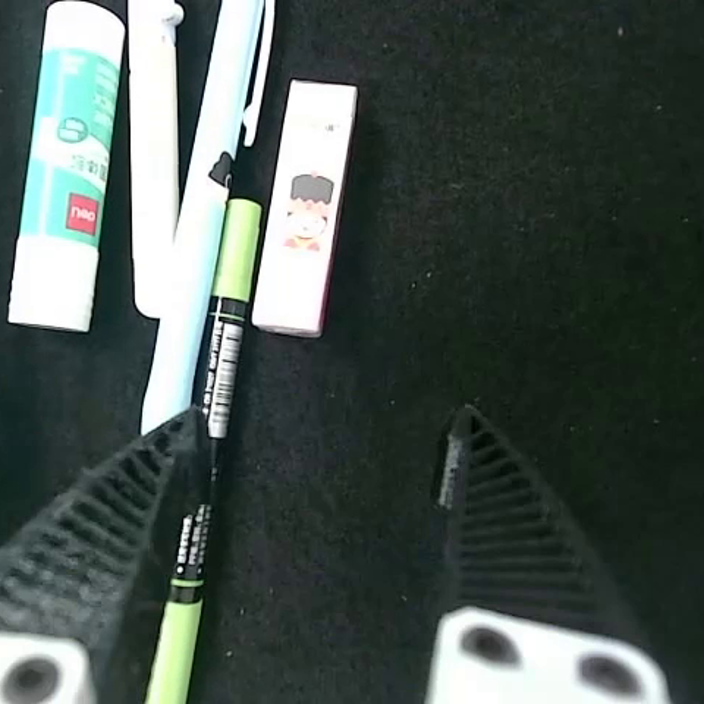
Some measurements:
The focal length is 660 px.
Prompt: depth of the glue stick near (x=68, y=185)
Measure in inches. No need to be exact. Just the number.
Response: 6

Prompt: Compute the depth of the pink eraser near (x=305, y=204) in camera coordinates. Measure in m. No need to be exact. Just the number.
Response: 0.16

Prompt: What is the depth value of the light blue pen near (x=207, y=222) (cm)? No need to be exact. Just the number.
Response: 16

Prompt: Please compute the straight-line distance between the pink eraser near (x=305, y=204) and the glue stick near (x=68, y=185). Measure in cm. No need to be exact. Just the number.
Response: 6

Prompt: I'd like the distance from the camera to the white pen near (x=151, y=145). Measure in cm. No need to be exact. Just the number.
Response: 17

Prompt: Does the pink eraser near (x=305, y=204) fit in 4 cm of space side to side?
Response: yes

